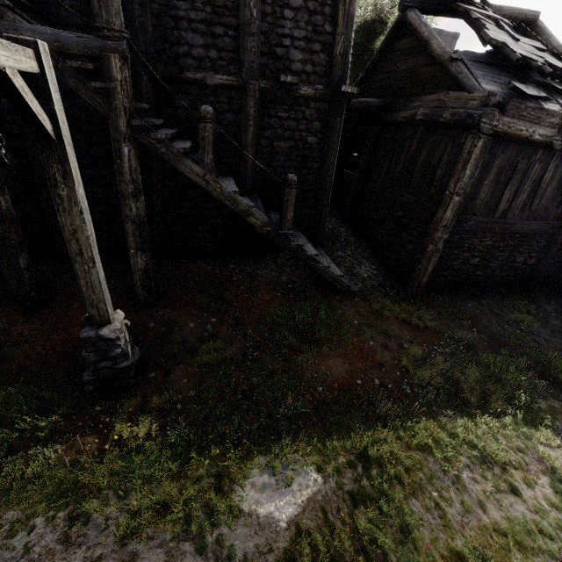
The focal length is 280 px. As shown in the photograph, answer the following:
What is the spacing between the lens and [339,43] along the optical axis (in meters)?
7.10

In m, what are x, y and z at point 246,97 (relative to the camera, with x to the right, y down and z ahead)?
(-0.88, -4.68, 7.15)

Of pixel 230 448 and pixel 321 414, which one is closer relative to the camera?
pixel 230 448

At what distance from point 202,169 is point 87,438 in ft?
16.8

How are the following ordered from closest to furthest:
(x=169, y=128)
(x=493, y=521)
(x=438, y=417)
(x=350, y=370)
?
(x=493, y=521) < (x=438, y=417) < (x=350, y=370) < (x=169, y=128)

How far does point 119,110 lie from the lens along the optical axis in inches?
198

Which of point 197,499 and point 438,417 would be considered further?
point 438,417

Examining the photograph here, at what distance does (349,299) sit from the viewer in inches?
326

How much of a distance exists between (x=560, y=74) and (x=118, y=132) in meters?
11.9

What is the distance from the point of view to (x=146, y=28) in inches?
243

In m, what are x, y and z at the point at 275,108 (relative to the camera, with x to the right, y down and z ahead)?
(-0.15, -4.64, 7.55)

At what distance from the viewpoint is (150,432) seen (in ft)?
14.1

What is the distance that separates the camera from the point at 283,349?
6.00 m

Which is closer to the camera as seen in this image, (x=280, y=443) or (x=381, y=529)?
(x=381, y=529)

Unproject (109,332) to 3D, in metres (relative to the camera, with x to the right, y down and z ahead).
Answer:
(-2.73, 0.82, 4.48)

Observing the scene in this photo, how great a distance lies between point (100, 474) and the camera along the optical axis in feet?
12.3

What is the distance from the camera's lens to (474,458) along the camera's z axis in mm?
4555

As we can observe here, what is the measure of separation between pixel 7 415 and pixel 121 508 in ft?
7.39

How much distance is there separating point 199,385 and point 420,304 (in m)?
6.77

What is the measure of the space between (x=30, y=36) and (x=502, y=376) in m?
10.5

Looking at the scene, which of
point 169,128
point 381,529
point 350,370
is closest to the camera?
point 381,529

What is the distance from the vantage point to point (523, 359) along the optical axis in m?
6.89

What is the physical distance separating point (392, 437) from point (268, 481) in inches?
86.5
